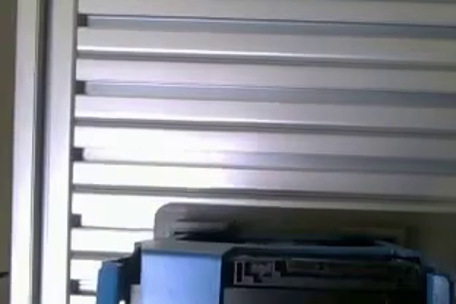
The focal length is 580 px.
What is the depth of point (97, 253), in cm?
34.6
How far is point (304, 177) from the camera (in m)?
0.341
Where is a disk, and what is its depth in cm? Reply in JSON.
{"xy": [295, 284], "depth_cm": 18.9}
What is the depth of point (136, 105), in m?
0.343
